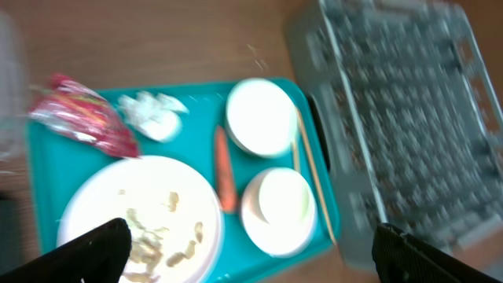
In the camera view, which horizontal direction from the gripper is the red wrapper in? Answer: left
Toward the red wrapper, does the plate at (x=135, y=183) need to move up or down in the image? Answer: up
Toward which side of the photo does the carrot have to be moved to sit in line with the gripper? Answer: right
